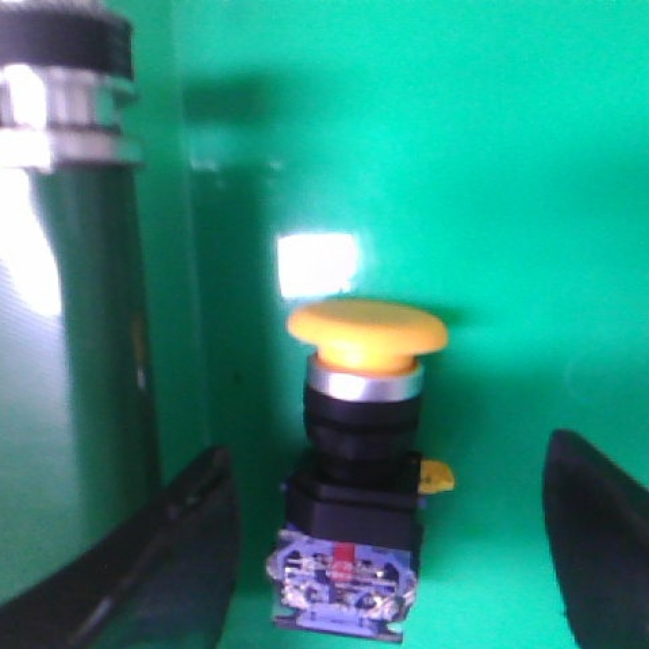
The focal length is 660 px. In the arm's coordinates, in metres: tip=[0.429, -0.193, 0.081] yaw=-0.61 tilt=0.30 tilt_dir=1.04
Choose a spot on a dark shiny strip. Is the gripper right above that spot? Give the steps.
Dark shiny strip: pixel (104, 345)
Where the gripper would land: (403, 437)
Error right in the image ≈ -0.053 m
Error up in the image ≈ 0.027 m
Image right, in the arm's axes = (cos(yaw), sin(yaw)) = (cos(-0.61), sin(-0.61)) = (0.820, -0.573)
Image up, in the arm's axes = (-sin(yaw), cos(yaw)) = (0.573, 0.820)
Move = error right · image right + error up · image up = -0.053 · (0.820, -0.573) + 0.027 · (0.573, 0.820) = (-0.028, 0.053) m
Goal = tip + move = (0.429, -0.193) + (-0.028, 0.053) = (0.401, -0.140) m
Distance to move = √((-0.028)² + 0.053²) = 0.060 m
Lined up (within 0.02 m)? 0.060 ≥ 0.02, so no
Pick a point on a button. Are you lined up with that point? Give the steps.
Button: pixel (363, 407)
Where the gripper would land: (403, 437)
Error right in the image ≈ -0.009 m
Error up in the image ≈ 0.008 m
Image right, in the arm's axes = (cos(yaw), sin(yaw)) = (cos(-0.61), sin(-0.61)) = (0.820, -0.573)
Image up, in the arm's axes = (-sin(yaw), cos(yaw)) = (0.573, 0.820)
Move = error right · image right + error up · image up = -0.009 · (0.820, -0.573) + 0.008 · (0.573, 0.820) = (-0.003, 0.012) m
Goal = tip + move = (0.429, -0.193) + (-0.003, 0.012) = (0.426, -0.181) m
Distance to move = √((-0.003)² + 0.012²) = 0.012 m
Lined up (within 0.02 m)? 0.012 < 0.02, so yes
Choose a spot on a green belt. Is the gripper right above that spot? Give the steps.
Green belt: pixel (605, 203)
Where the gripper would land: (403, 437)
Error right in the image ≈ 0.053 m
Error up in the image ≈ 0.054 m
Image right, in the arm's axes = (cos(yaw), sin(yaw)) = (cos(-0.61), sin(-0.61)) = (0.820, -0.573)
Image up, in the arm's axes = (-sin(yaw), cos(yaw)) = (0.573, 0.820)
Move = error right · image right + error up · image up = 0.053 · (0.820, -0.573) + 0.054 · (0.573, 0.820) = (0.074, 0.014) m
Goal = tip + move = (0.429, -0.193) + (0.074, 0.014) = (0.503, -0.179) m
Distance to move = √(0.074² + 0.014²) = 0.075 m
Lined up (within 0.02 m)? 0.075 ≥ 0.02, so no
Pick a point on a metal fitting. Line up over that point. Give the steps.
Metal fitting: pixel (37, 80)
Where the gripper would land: (403, 437)
Error right in the image ≈ -0.058 m
Error up in the image ≈ 0.071 m
Image right, in the arm's axes = (cos(yaw), sin(yaw)) = (cos(-0.61), sin(-0.61)) = (0.820, -0.573)
Image up, in the arm's axes = (-sin(yaw), cos(yaw)) = (0.573, 0.820)
Move = error right · image right + error up · image up = -0.058 · (0.820, -0.573) + 0.071 · (0.573, 0.820) = (-0.007, 0.091) m
Goal = tip + move = (0.429, -0.193) + (-0.007, 0.091) = (0.422, -0.102) m
Distance to move = √((-0.007)² + 0.091²) = 0.091 m
Lined up before moving (within 0.02 m)? 0.091 ≥ 0.02, so no
